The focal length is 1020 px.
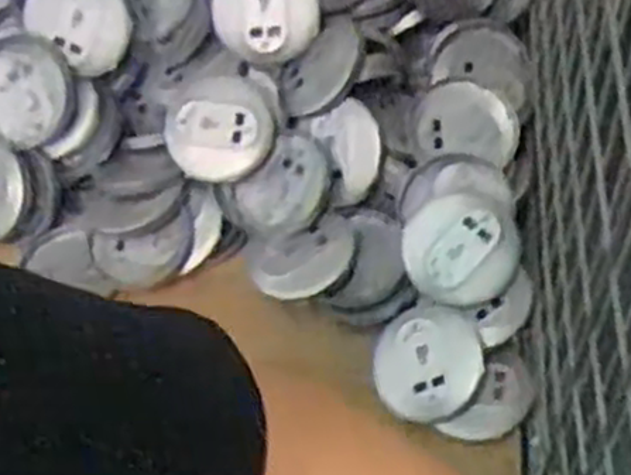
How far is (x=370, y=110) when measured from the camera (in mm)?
1207

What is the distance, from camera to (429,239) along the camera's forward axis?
1.140 metres

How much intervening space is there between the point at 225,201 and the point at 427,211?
23.5 centimetres

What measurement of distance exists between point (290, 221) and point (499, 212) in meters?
0.241

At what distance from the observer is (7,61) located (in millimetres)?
1185

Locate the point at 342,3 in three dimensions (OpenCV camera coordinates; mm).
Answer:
(32, -277, 1213)

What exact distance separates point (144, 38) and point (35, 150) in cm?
18.5

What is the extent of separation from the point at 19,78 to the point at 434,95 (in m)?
0.476

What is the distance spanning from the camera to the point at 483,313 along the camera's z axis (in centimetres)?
113.2

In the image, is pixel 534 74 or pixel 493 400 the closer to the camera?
pixel 493 400

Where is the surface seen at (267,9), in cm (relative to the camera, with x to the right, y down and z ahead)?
(-5.5, -26.4, 118.9)

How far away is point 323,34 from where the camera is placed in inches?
47.02

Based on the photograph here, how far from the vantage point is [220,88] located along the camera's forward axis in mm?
1161

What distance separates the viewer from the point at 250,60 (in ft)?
3.885

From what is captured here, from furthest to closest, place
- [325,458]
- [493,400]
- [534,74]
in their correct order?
[534,74], [493,400], [325,458]

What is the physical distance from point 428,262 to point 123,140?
0.386 metres

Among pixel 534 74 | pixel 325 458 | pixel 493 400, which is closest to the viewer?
pixel 325 458

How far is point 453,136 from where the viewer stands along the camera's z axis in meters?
1.164

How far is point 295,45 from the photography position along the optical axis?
1221 mm

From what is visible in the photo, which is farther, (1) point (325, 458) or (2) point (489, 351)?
(2) point (489, 351)

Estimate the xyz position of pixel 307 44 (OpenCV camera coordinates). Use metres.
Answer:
(-0.010, -0.226, 1.202)

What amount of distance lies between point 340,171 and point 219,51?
194 mm

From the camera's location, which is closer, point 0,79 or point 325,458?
point 325,458
